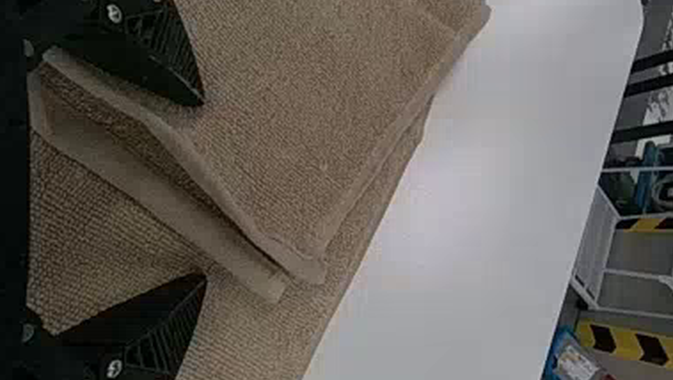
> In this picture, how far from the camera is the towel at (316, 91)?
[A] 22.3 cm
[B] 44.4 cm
[A] 22.3 cm
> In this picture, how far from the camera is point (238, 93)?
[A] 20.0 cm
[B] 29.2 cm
[A] 20.0 cm
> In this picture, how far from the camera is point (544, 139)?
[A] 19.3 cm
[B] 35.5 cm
[B] 35.5 cm
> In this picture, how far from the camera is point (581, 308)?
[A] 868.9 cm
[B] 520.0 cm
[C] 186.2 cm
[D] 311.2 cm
[C] 186.2 cm
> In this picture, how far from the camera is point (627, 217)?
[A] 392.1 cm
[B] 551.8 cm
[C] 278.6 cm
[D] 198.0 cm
[D] 198.0 cm
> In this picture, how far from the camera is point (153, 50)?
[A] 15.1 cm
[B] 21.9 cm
[A] 15.1 cm
